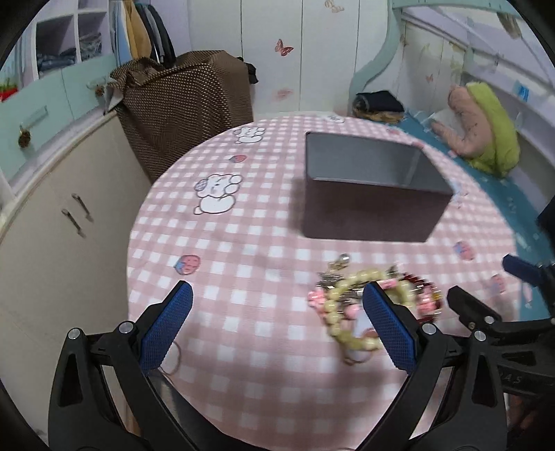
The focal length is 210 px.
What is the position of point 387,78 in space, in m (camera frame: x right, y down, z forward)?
(0.827, -1.092, 1.179)

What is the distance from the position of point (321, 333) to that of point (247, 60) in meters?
1.538

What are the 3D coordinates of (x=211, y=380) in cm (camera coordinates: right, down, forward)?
(-4.6, 11.0, 11.4)

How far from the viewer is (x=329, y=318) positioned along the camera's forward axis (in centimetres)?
14.3

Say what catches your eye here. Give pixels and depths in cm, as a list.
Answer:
- brown dotted cover [184,101]: 64.2 cm
- empty grey metal box [368,187]: 15.2 cm

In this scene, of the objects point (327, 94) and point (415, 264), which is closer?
point (415, 264)

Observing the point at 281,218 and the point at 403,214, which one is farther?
the point at 281,218

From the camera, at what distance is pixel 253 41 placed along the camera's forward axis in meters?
1.011

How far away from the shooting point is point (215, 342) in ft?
0.442

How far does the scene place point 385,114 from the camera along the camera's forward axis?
1.144 m

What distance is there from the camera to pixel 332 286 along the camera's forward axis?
0.532 ft

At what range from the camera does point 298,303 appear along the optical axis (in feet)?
0.515

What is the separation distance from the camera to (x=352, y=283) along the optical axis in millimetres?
151

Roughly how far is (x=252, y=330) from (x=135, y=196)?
934 millimetres

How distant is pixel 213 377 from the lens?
0.116 meters

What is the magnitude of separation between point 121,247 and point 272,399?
85.6 cm

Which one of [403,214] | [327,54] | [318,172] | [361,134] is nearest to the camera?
[403,214]

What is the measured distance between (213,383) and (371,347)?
113 mm
